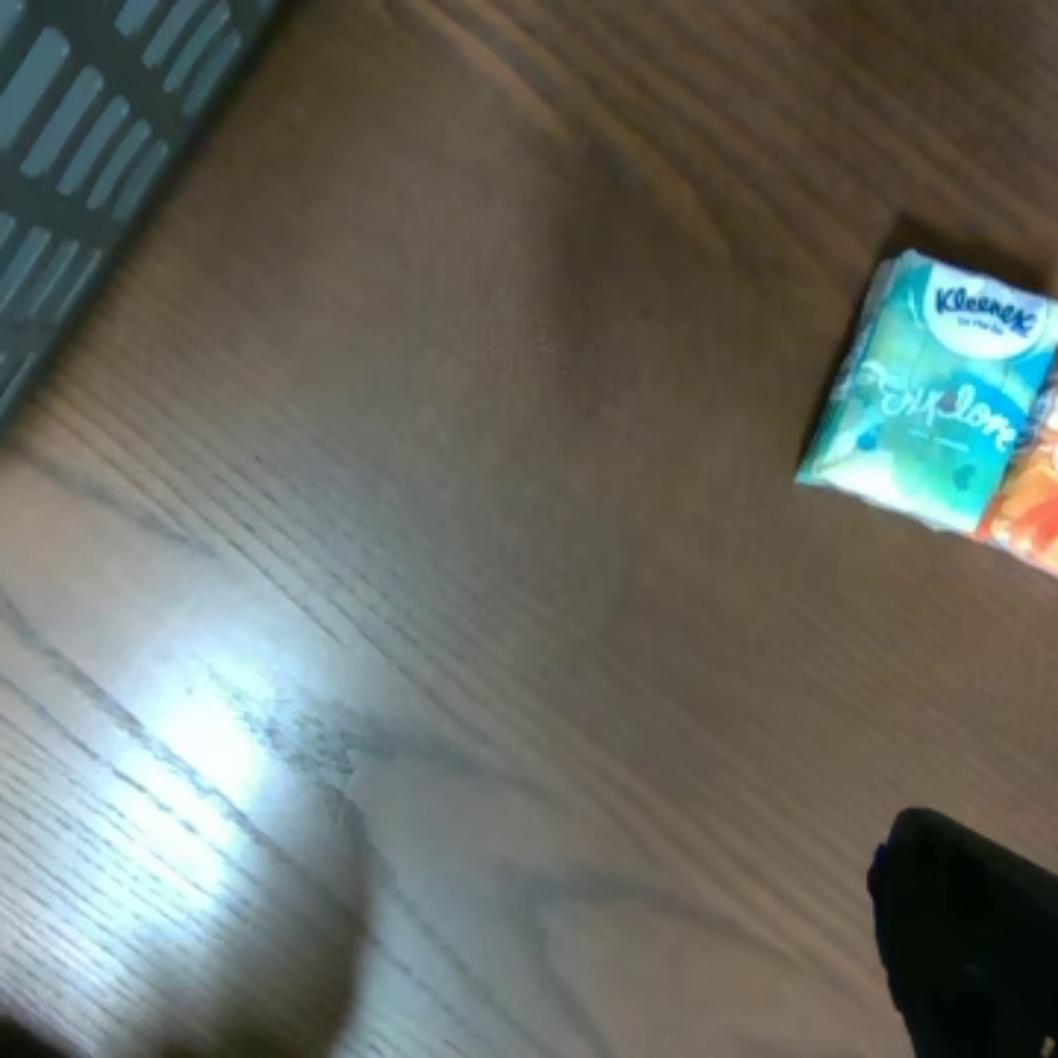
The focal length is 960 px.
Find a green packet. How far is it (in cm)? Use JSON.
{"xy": [956, 342], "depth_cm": 28.1}
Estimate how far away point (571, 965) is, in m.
0.34
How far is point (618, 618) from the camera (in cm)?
32.5
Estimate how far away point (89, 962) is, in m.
0.35
